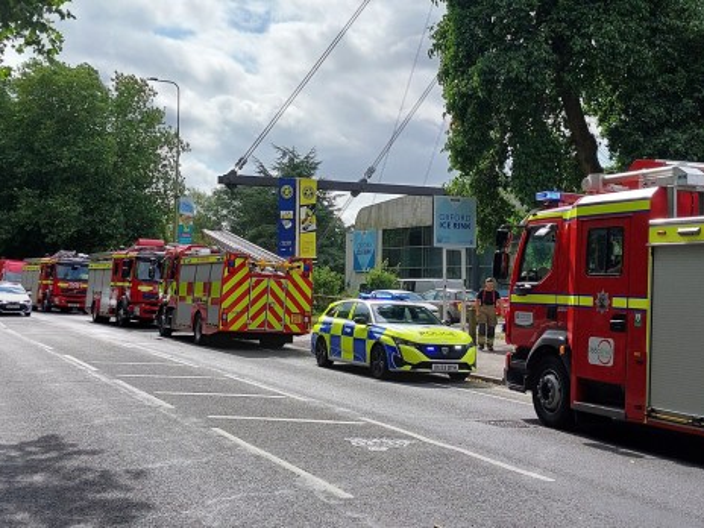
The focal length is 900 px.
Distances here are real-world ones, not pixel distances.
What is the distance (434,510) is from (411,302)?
11.4m

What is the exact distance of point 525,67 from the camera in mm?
19895

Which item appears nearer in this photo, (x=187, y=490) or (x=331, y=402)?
(x=187, y=490)

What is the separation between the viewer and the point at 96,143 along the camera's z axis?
58.1m

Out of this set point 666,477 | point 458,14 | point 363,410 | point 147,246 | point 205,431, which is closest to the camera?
point 666,477

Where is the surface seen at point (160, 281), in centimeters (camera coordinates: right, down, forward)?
(-689, 63, 3246)

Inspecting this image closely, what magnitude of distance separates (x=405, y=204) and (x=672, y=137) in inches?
1485

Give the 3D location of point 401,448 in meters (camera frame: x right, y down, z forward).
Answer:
(0.53, 1.97, 9.59)

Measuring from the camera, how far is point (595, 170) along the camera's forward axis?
894 inches

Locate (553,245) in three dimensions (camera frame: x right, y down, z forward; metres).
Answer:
(2.63, -0.25, 11.70)

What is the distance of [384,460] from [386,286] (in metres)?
26.2

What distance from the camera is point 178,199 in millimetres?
45625

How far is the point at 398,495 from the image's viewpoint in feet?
24.2

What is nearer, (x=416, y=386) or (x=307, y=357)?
(x=416, y=386)

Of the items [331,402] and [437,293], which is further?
[437,293]

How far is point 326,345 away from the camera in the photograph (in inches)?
754

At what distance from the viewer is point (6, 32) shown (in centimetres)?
1151

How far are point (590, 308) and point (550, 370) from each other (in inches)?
52.0

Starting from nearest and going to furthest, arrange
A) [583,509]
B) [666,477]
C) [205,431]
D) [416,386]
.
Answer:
[583,509], [666,477], [205,431], [416,386]

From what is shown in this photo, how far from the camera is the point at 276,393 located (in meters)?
14.2

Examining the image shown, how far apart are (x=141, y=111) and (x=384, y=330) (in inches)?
2068

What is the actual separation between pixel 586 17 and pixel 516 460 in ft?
44.9

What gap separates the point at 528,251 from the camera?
12.3 meters
